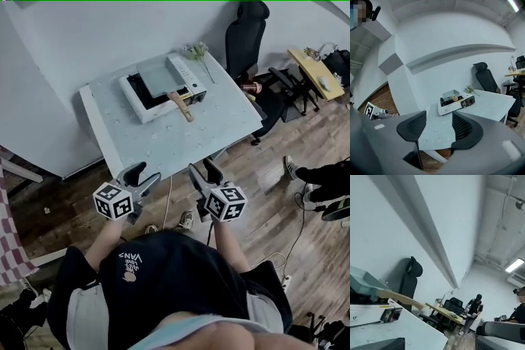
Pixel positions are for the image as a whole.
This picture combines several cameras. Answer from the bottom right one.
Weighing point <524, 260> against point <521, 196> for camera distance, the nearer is point <521, 196>.
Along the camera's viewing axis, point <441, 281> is 8 ft out.
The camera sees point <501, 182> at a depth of 6 ft.
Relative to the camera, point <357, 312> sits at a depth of 1 ft.
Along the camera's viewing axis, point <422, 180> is 2 ft out.
